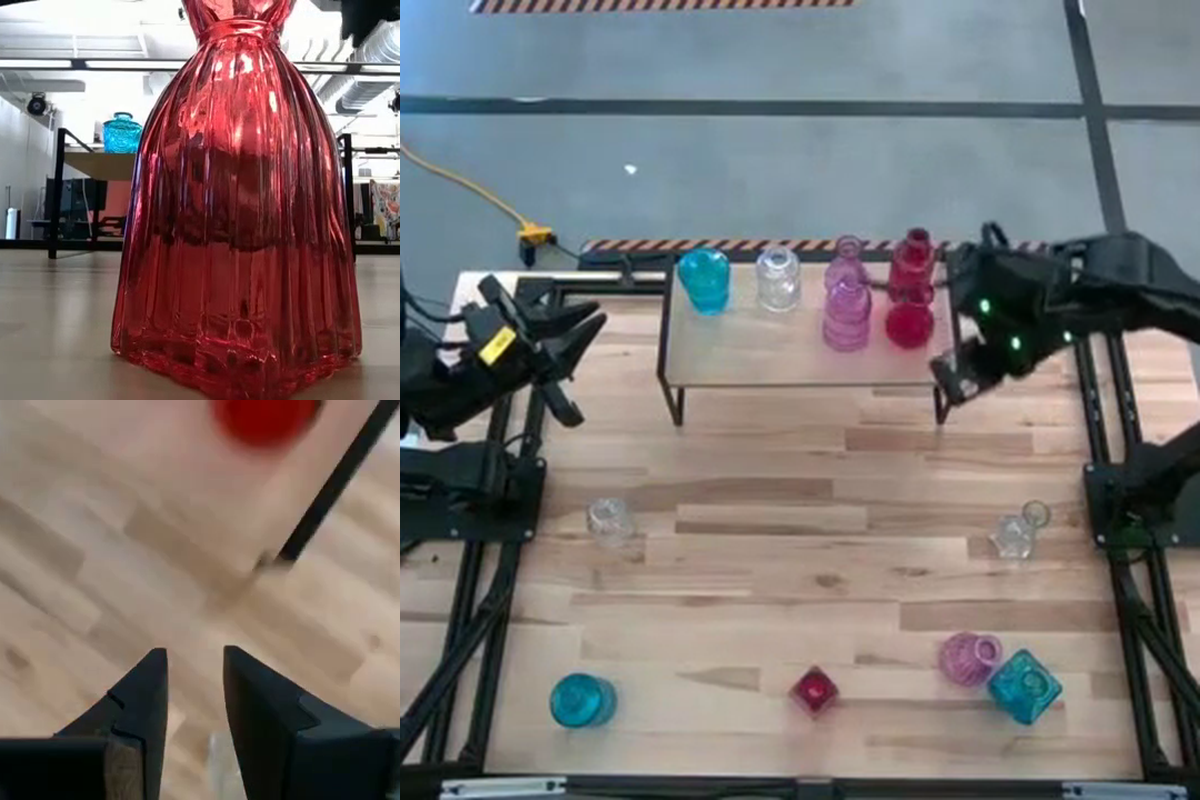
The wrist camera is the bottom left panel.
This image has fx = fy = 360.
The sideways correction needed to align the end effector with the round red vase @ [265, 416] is 1.9 inches to the right.
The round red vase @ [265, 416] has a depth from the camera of 8.0 inches.
